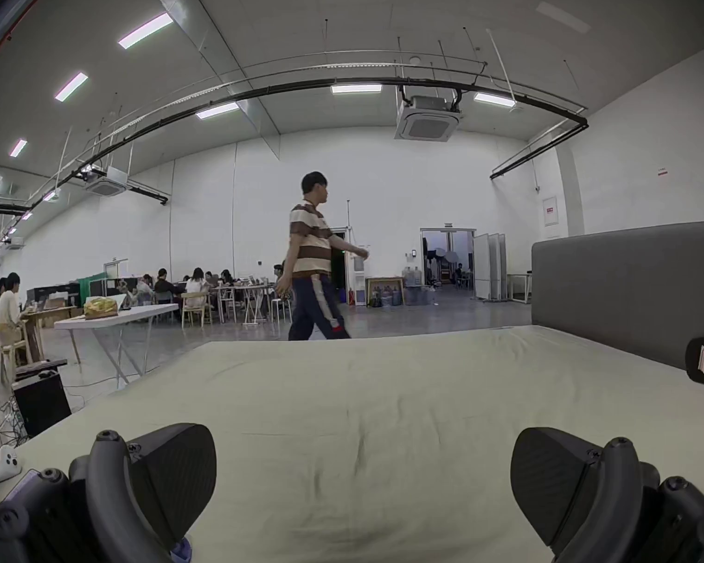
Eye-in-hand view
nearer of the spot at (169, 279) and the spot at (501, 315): spot at (501, 315)
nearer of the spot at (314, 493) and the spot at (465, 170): spot at (314, 493)
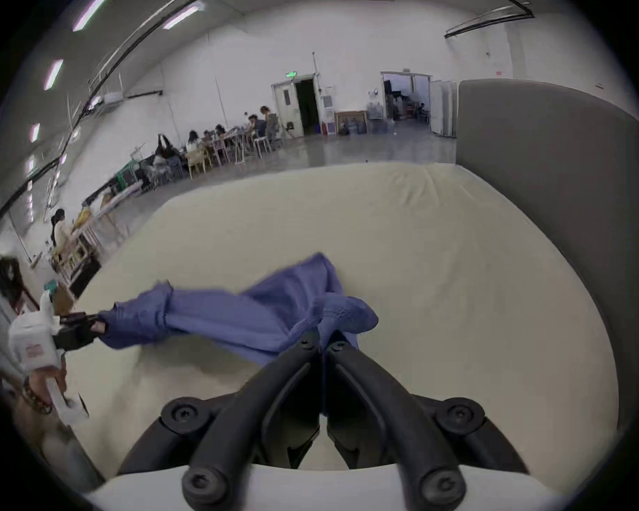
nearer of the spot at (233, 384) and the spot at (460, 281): spot at (233, 384)
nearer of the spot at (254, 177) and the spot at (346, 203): spot at (346, 203)
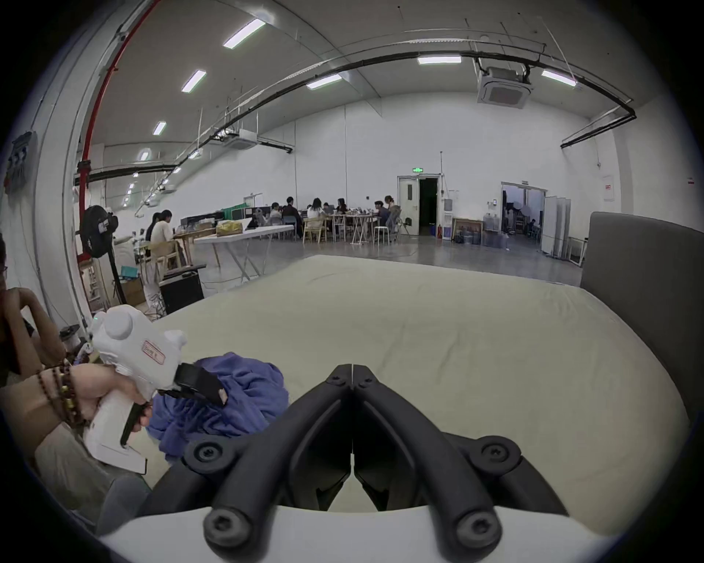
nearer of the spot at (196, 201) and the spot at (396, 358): spot at (396, 358)
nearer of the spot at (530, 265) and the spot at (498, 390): spot at (498, 390)
